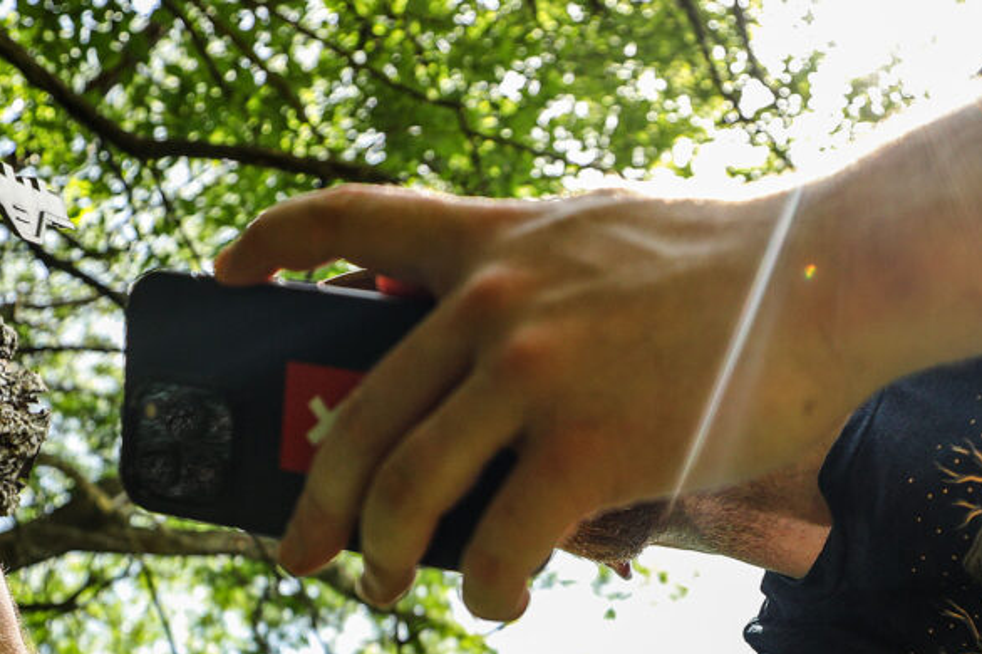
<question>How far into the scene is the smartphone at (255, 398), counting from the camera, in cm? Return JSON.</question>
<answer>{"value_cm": 43.2}</answer>
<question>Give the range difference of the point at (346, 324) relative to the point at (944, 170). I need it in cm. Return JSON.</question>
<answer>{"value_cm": 5.7}</answer>
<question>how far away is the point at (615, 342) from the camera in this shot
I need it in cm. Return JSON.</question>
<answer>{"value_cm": 32.9}</answer>
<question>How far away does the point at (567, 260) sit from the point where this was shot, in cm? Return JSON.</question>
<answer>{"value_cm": 33.7}</answer>
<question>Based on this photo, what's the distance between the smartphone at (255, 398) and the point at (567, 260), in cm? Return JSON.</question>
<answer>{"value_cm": 13.8}</answer>
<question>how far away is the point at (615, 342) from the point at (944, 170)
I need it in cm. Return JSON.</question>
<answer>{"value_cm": 9.2}</answer>
